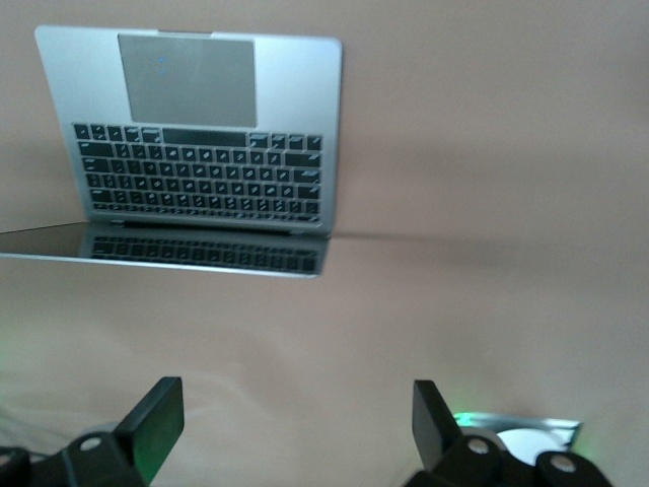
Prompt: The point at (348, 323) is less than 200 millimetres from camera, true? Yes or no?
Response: No

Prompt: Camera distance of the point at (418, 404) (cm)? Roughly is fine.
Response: 14 centimetres

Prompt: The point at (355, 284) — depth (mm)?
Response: 504 millimetres

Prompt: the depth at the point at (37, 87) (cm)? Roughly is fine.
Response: 41 centimetres

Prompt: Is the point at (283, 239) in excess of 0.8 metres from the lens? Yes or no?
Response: No

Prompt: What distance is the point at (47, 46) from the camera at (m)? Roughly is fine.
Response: 0.39 metres

